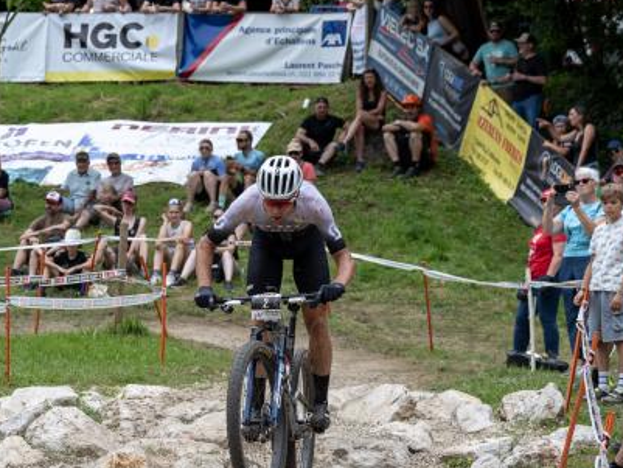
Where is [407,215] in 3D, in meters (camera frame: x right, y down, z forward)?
(1.31, -0.25, 21.65)

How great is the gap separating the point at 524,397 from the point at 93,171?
10447mm

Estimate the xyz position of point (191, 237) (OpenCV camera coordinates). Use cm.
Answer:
(-151, 4, 1971)

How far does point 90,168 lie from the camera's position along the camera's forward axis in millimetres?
22095

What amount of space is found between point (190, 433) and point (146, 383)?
7.25 feet

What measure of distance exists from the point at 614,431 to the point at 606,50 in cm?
1470

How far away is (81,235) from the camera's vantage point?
19.6 m

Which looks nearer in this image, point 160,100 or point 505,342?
point 505,342

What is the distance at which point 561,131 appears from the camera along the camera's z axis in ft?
70.2

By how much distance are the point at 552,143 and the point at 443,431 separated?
10029 mm

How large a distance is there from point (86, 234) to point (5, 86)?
7388 millimetres

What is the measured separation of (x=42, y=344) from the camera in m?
14.9

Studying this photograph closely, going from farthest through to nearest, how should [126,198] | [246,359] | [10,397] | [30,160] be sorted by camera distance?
[30,160]
[126,198]
[10,397]
[246,359]

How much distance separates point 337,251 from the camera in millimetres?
9482

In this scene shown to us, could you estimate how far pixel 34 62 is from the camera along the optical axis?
26648 mm

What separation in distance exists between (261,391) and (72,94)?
17.7 meters

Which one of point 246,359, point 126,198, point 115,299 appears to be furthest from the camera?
point 126,198

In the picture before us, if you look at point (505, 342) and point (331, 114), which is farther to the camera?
point (331, 114)

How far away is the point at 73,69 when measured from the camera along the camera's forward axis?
26421 millimetres

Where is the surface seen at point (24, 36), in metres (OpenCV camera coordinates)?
(-4.95, -3.41, 26.76)

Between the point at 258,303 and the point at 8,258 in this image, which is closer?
the point at 258,303

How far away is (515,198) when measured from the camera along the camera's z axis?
22.0m

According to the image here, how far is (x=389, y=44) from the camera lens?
2427cm
